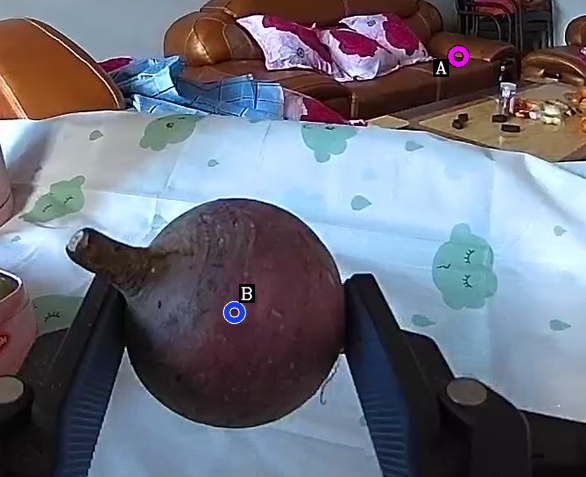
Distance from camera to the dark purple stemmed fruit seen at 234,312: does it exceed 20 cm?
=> no
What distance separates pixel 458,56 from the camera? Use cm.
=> 320.8 cm
